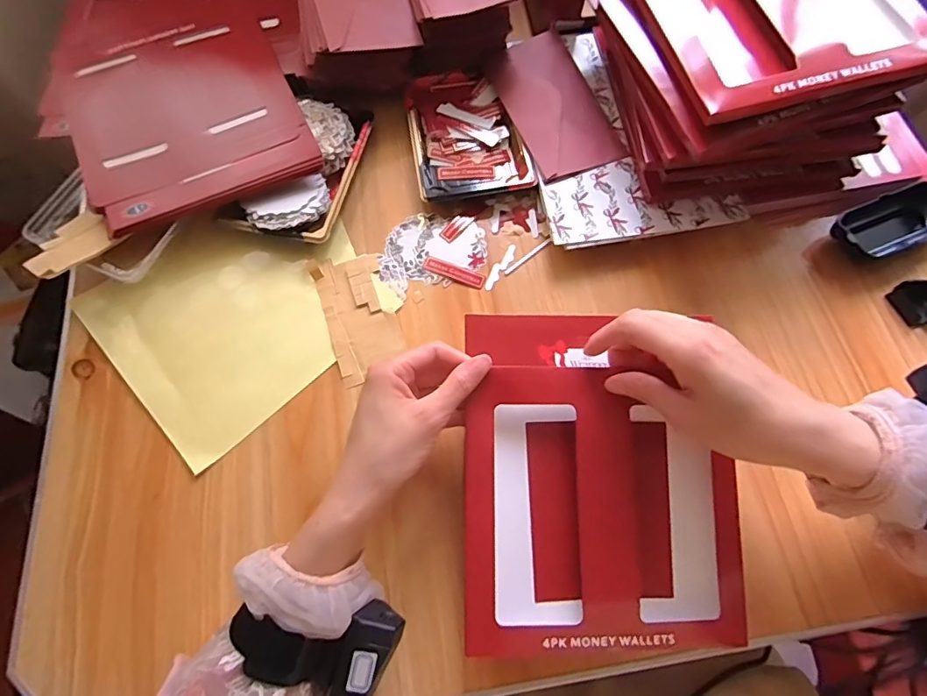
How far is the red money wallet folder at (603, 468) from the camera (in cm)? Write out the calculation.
Opposite edges: (601, 315), (601, 651)
Physical size ≈ 24.3 cm
Apparent size = 651 - 315 = 336 px
Focal length ≈ 490 px
Distance = focal length × physical size / apparent size = 490 × 24.3 / 336 = 35.4 cm
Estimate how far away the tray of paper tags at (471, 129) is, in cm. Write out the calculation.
Opposite edges: (456, 72), (476, 196)
Physical size ≈ 13.1 cm
Apparent size = √((476 - 456)² + (196 - 72)²) = 126 px
Distance = focal length × physical size / apparent size = 490 × 13.1 / 126 = 50.9 cm
